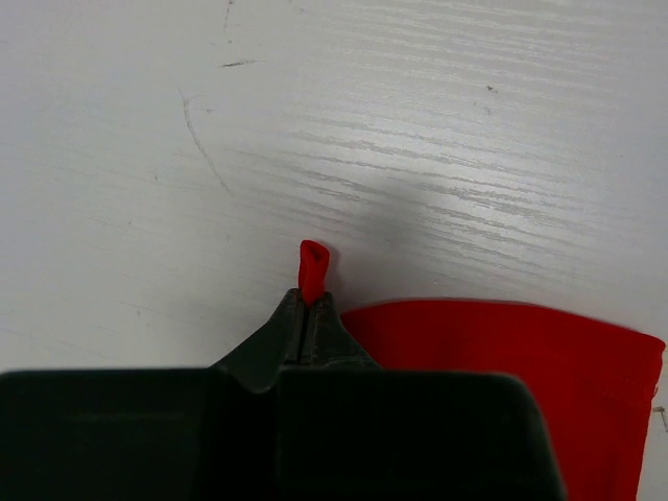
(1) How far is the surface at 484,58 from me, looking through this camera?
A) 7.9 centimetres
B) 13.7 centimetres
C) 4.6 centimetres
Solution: B) 13.7 centimetres
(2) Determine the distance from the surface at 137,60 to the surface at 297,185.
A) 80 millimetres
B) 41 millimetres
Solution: A) 80 millimetres
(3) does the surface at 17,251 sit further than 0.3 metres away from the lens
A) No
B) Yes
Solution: A) No
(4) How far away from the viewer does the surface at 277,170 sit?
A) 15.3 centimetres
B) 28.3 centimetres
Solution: A) 15.3 centimetres
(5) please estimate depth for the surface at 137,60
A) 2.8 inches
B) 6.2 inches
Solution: B) 6.2 inches
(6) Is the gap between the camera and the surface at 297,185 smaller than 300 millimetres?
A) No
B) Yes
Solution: B) Yes
